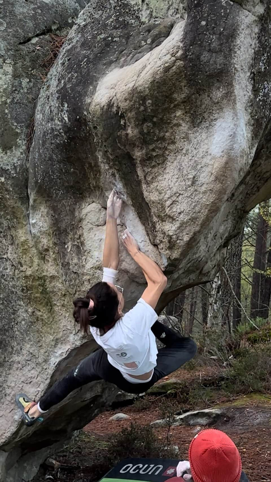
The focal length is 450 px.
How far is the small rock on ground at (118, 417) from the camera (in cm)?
780.9
